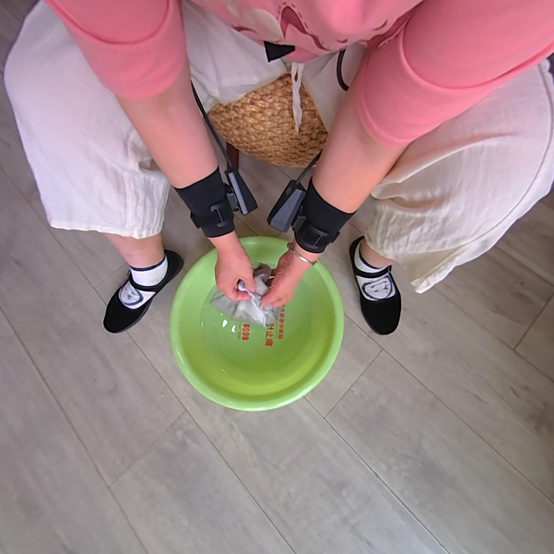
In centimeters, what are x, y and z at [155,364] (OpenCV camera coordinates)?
(-28.2, 20.4, 58.8)

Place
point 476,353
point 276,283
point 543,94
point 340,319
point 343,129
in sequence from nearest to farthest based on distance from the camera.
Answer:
point 543,94 → point 343,129 → point 276,283 → point 340,319 → point 476,353

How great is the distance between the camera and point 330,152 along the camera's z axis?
11.61 inches

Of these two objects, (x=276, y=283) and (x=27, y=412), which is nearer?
(x=276, y=283)

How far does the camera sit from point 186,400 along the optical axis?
55.6 centimetres

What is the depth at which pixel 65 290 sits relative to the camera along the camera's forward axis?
65.2 cm

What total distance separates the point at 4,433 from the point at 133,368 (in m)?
0.304

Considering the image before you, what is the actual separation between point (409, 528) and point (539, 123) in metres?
0.645

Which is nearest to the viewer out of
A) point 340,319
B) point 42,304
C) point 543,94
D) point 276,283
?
point 543,94

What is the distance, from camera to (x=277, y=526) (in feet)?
1.566

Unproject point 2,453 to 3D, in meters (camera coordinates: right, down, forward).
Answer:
(-0.589, 0.379, 0.542)

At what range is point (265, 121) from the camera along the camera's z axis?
0.437 m

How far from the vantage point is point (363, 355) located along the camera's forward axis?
572 mm

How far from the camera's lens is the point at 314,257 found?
40.8 cm

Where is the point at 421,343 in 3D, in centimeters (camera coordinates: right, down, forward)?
(32.8, 15.1, 57.4)

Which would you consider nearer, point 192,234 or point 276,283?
point 276,283

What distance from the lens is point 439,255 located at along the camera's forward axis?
32.1 centimetres

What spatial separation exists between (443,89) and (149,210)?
1.355 ft

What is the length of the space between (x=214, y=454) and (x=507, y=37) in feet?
2.229

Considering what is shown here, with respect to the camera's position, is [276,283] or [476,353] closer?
[276,283]

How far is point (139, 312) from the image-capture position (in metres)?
0.617

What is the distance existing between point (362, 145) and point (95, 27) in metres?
0.241

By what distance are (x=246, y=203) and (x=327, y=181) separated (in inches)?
5.89
